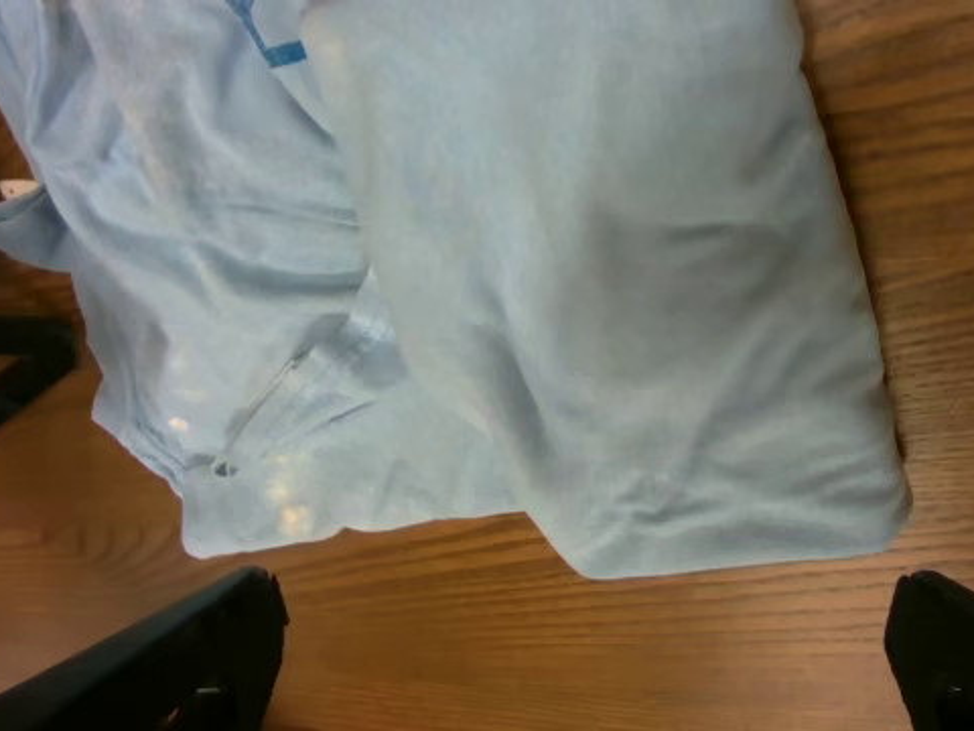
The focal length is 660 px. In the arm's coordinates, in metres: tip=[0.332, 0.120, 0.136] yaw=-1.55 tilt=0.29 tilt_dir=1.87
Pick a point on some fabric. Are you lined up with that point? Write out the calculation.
Fabric: at (512, 181)
Where the gripper would land: (704, 274)
Error right in the picture ≈ -0.060 m
Error up in the picture ≈ 0.027 m
Picture right, in the arm's axes = (cos(yaw), sin(yaw)) = (cos(-1.55), sin(-1.55)) = (0.021, -1.000)
Picture up, in the arm's axes = (-sin(yaw), cos(yaw)) = (1.000, 0.021)
Move = error right × picture right + error up × picture up = -0.060 × (0.021, -1.000) + 0.027 × (1.000, 0.021) = (0.026, 0.061) m
New position = tip + move = (0.332, 0.120) + (0.026, 0.061) = (0.358, 0.181) m
Length of the move = √(0.026² + 0.061²) = 0.066 m
Lined up (within 0.02 m)? 0.066 ≥ 0.02, so no
